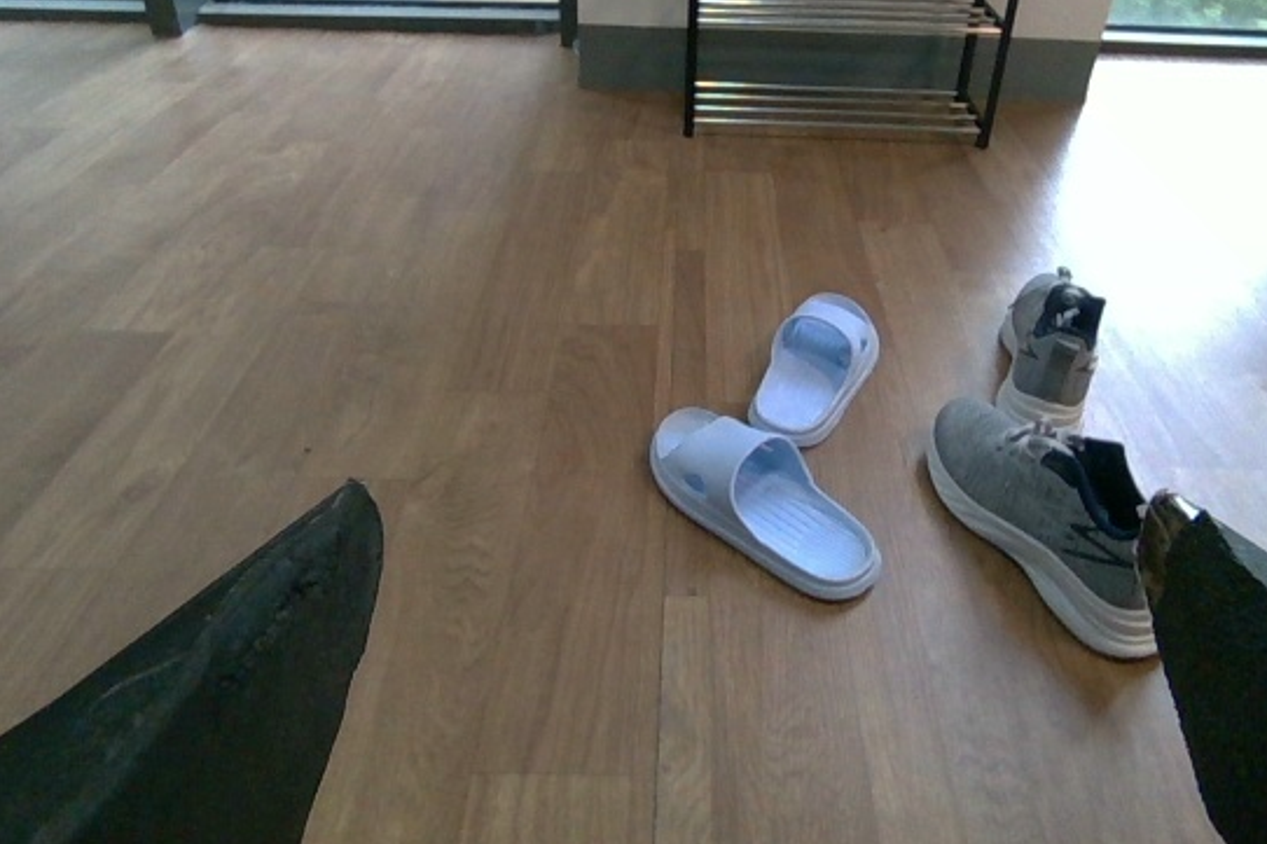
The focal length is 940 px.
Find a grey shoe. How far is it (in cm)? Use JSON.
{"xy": [1050, 494], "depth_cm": 73.6}
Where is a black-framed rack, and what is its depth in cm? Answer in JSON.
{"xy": [718, 106], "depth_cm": 159.3}
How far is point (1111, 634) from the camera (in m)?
0.676
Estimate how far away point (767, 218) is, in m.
1.256
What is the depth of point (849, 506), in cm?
81.0
